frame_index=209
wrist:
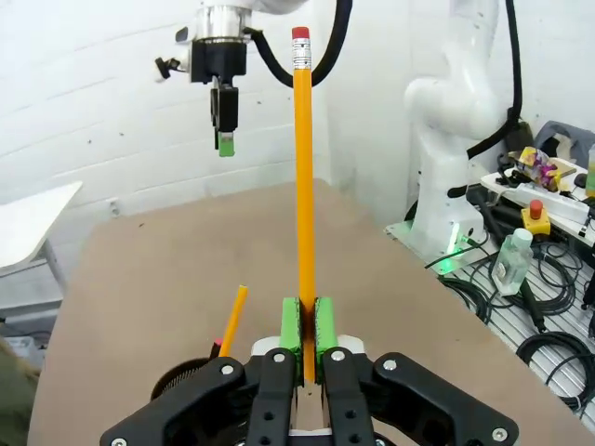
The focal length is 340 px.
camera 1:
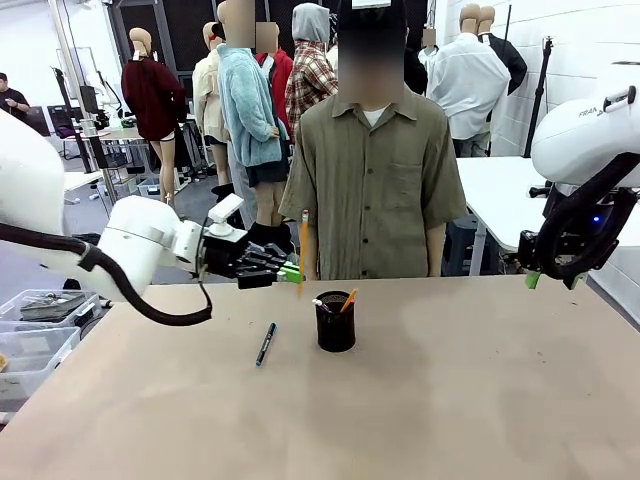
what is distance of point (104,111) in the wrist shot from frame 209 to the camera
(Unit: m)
Looks like 1.423 m.
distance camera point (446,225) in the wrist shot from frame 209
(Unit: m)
Around 0.712 m.
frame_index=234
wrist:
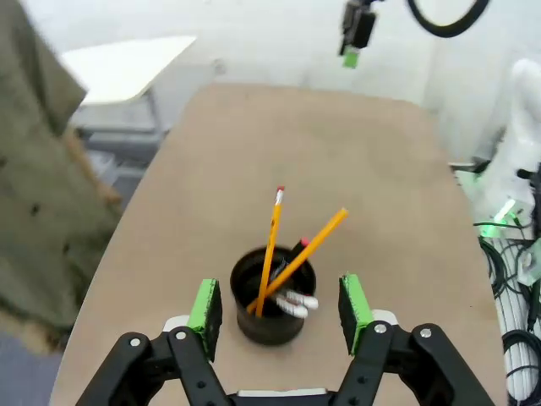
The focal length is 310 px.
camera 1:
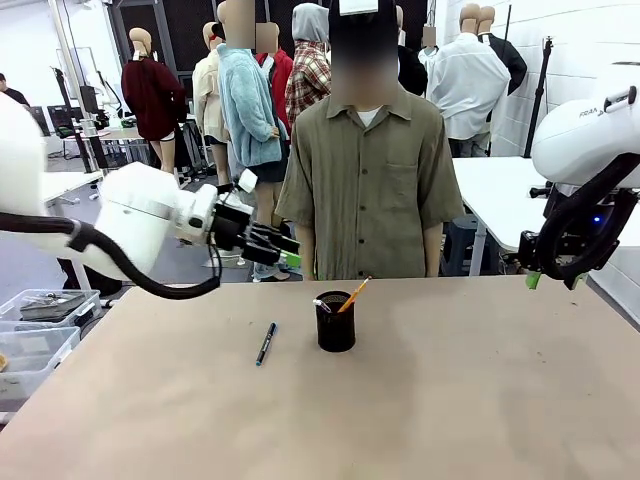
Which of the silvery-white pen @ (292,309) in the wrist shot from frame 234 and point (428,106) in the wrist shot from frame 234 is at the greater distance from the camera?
Point (428,106) in the wrist shot from frame 234, it's more distant.
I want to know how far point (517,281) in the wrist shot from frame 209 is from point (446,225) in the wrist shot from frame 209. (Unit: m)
Approximately 0.209 m.
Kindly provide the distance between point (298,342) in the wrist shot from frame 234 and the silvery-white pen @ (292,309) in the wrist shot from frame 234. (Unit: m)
approx 0.109 m
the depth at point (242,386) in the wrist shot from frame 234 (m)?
Somewhere near 0.301 m.
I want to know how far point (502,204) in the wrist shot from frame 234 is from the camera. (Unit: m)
Somewhere near 0.599 m.
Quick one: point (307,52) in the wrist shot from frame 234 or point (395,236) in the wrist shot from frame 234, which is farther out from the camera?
Point (307,52) in the wrist shot from frame 234 is the more distant one.
